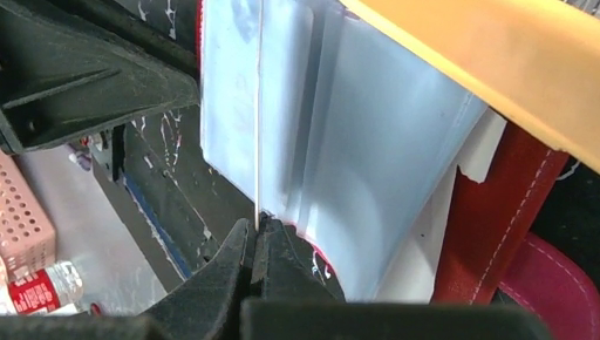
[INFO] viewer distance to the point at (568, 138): 7.6 cm
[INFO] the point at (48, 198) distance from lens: 68.8 cm
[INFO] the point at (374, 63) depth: 14.3 cm
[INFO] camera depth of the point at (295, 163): 18.6 cm
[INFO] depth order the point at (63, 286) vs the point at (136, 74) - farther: The point at (63, 286)
